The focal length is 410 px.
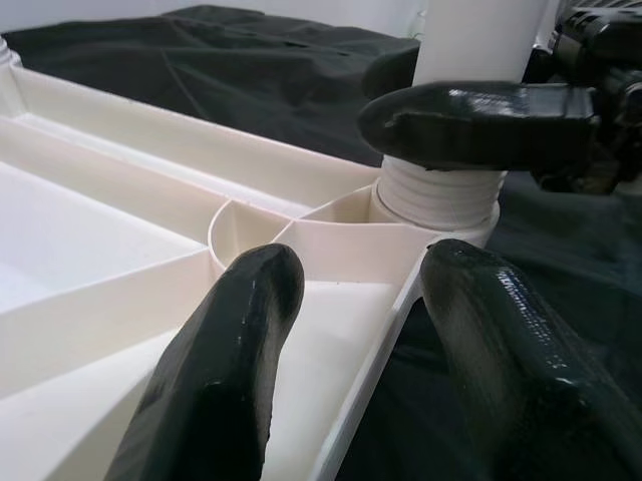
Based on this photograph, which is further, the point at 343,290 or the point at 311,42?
the point at 311,42

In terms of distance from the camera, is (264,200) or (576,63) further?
(264,200)

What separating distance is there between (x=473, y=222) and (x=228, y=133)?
13.2 centimetres

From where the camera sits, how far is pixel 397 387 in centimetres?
14.7

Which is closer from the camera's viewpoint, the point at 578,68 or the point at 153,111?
the point at 578,68

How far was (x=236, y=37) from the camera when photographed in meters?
0.506

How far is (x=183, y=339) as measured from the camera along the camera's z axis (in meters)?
0.063

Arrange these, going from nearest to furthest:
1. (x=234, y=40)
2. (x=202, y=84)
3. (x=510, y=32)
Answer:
(x=510, y=32) < (x=202, y=84) < (x=234, y=40)

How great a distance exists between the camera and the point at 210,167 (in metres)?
0.232

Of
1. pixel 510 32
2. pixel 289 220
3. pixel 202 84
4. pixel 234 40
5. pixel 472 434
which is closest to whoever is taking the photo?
pixel 472 434

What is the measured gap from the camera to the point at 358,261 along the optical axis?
18.0 cm

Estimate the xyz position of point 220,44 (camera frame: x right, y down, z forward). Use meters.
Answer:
(-0.125, -0.236, 0.486)

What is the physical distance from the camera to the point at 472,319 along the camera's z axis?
0.071 m

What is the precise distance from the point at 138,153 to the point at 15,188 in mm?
70

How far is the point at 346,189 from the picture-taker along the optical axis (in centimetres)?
20.4

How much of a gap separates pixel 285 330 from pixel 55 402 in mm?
93

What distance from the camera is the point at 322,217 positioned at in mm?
188

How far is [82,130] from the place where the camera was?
10.26 inches

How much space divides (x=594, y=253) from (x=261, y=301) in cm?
21.8

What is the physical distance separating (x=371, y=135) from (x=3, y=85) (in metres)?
0.262

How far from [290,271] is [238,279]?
22mm

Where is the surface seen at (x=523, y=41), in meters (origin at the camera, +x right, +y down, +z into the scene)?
(0.067, -0.068, 0.137)

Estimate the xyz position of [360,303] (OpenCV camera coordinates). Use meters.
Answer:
(0.015, 0.025, 0.166)
